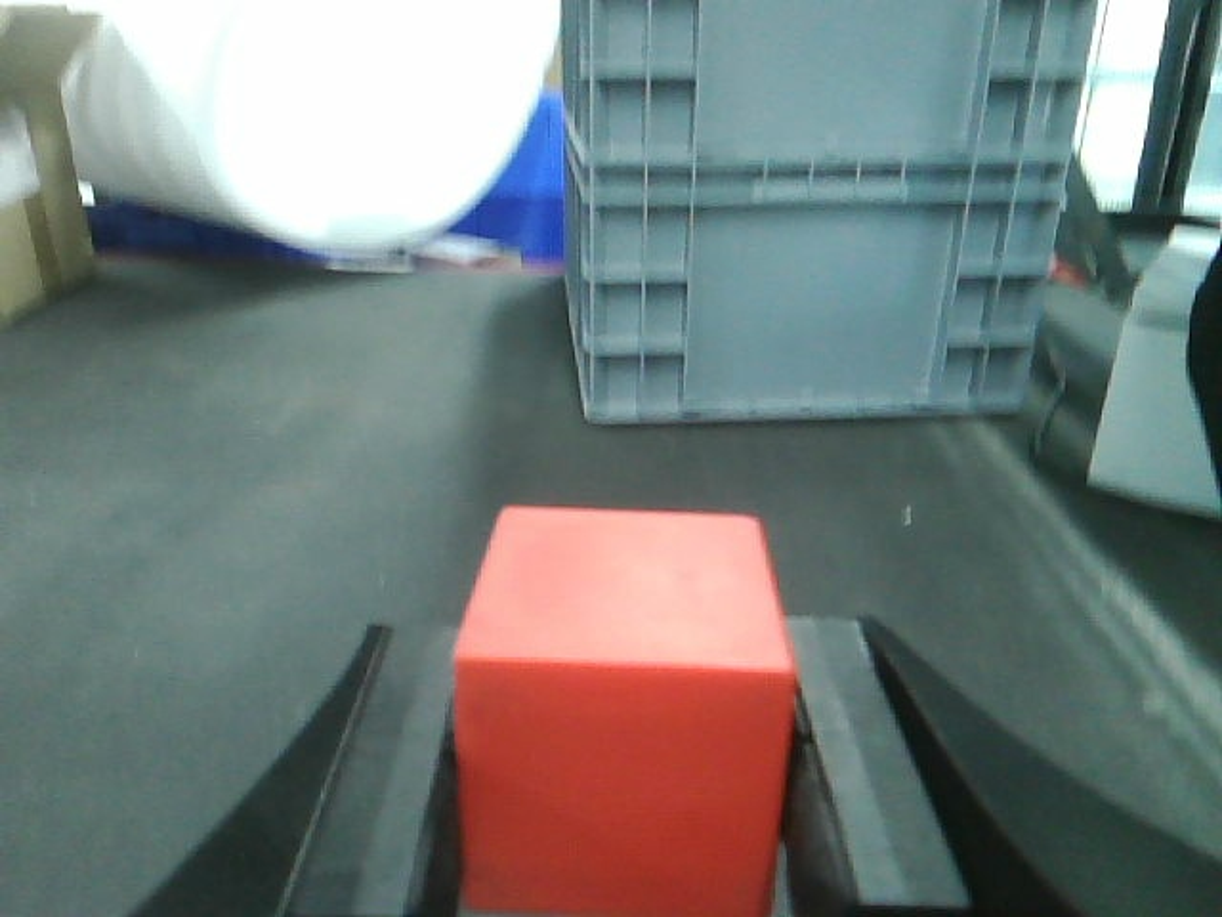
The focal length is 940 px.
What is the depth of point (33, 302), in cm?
114.7
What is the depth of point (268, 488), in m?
0.717
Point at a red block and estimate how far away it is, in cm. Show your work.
Location: (625, 660)
Edges: (456, 707), (790, 721)
Size in the image = √((790 − 456)² + (721 − 707)²) = 334 px
Actual size ≈ 3.3 cm
Depth = focal length × actual size ÷ size in the image = 940 × 3.3 ÷ 334 = 9.3 cm
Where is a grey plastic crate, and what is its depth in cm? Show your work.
Location: (673, 81)
Edges: (566, 82), (1081, 82)
Size in the image = 1081 − 566 = 515 px
Actual size ≈ 40.2 cm
Depth = focal length × actual size ÷ size in the image = 940 × 40.2 ÷ 515 = 73.4 cm
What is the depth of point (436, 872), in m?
0.084
